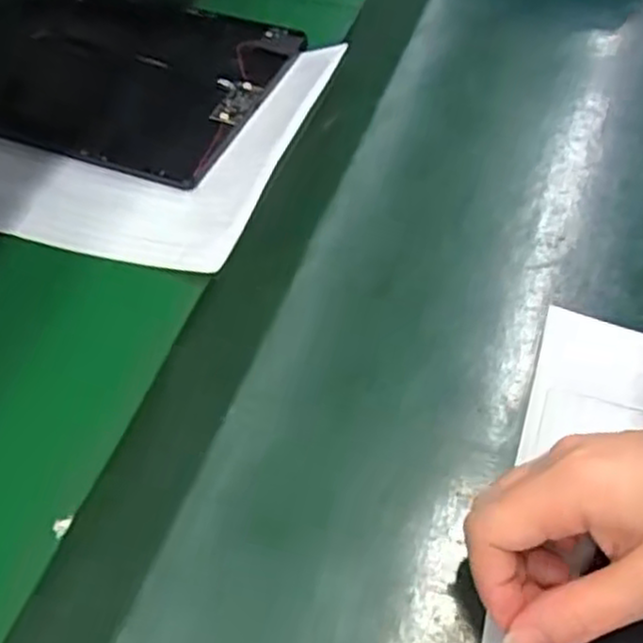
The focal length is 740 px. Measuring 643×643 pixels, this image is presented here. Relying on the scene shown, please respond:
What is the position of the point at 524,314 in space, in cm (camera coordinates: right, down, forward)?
(10.3, -0.3, 36.8)

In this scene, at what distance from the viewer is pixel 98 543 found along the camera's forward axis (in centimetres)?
31.2

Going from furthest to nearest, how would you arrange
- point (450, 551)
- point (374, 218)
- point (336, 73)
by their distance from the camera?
point (336, 73) → point (374, 218) → point (450, 551)

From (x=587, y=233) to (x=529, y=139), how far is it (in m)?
0.081

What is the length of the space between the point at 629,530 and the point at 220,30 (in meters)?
0.444

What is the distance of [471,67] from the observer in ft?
1.587

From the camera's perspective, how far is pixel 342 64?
0.489 m

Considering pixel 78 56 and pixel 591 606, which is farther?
pixel 78 56

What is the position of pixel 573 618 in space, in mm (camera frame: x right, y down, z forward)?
(85, 100, 238)

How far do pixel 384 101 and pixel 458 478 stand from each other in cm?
25.4

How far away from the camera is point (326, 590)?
0.292 meters

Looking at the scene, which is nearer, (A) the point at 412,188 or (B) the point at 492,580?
(B) the point at 492,580

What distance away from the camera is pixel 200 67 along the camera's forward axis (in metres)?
0.519

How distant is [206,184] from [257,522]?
0.700ft

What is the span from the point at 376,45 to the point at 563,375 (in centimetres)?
27.4

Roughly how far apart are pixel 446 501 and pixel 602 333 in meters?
0.115

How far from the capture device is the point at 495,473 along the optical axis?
1.031 ft

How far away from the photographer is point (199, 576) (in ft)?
0.981

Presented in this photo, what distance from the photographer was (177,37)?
1.777 ft

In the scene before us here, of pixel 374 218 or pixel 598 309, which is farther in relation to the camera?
pixel 374 218

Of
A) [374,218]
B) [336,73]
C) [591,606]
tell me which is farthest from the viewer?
[336,73]

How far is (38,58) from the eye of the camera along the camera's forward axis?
1.761 feet

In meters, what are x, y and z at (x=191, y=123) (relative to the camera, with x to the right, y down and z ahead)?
(-0.079, -0.122, 0.484)
